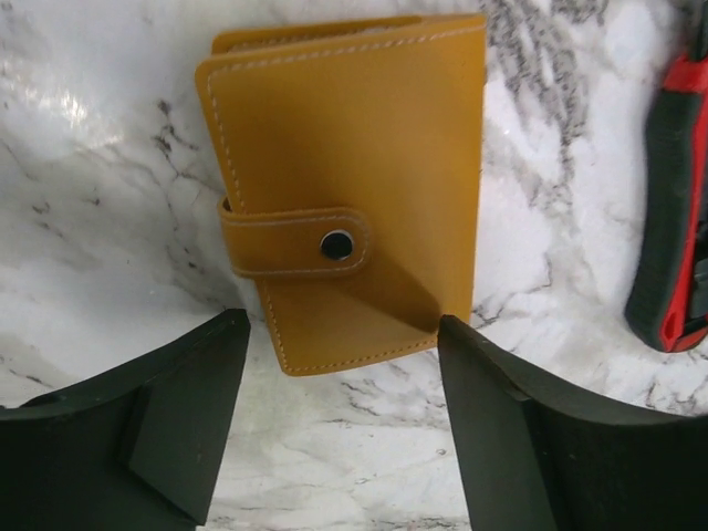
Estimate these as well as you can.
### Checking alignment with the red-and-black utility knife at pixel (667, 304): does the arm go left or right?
right

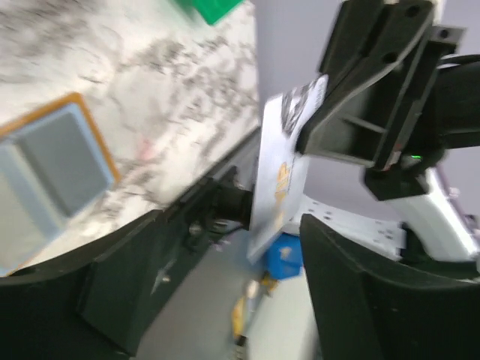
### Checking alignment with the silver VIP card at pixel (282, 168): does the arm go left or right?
right

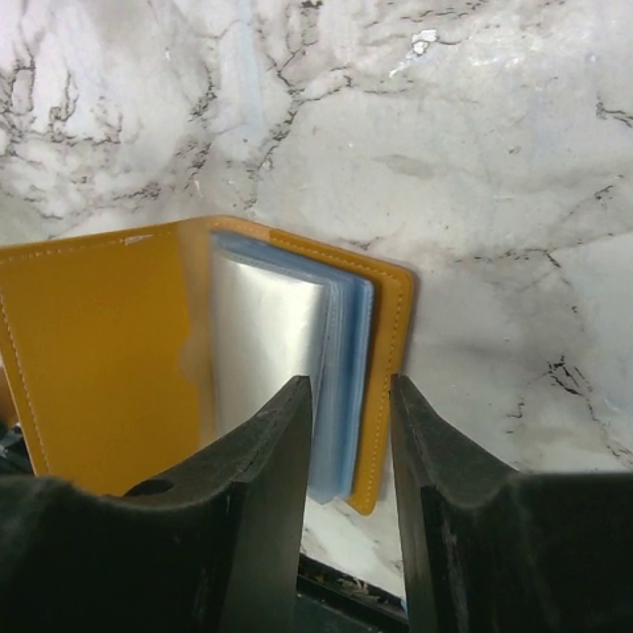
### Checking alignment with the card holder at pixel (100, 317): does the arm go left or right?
left

